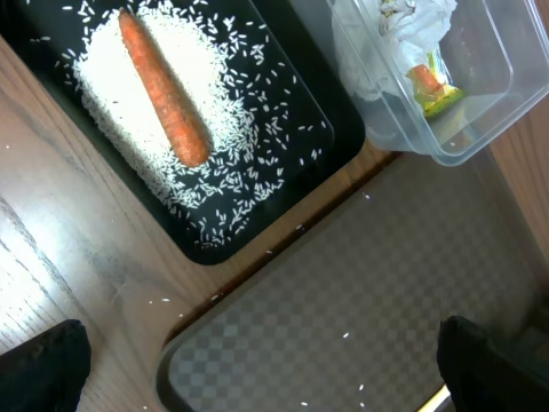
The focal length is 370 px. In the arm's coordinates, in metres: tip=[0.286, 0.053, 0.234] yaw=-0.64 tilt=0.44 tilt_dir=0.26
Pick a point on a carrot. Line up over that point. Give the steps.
Carrot: at (184, 129)
Where the gripper would land: (182, 213)
Error right in the image ≈ 0.001 m
Error up in the image ≈ 0.069 m
Image right, in the arm's axes = (cos(yaw), sin(yaw)) = (cos(-0.64), sin(-0.64)) = (0.802, -0.597)
Image up, in the arm's axes = (-sin(yaw), cos(yaw)) = (0.597, 0.802)
Move = error right * image right + error up * image up = 0.001 * (0.802, -0.597) + 0.069 * (0.597, 0.802) = (0.042, 0.055) m
Goal = tip + move = (0.286, 0.053) + (0.042, 0.055) = (0.328, 0.108) m
Distance to move = sqrt(0.042^2 + 0.055^2) = 0.069 m
Lined up to begin with (within 0.02 m)? 0.069 >= 0.02, so no
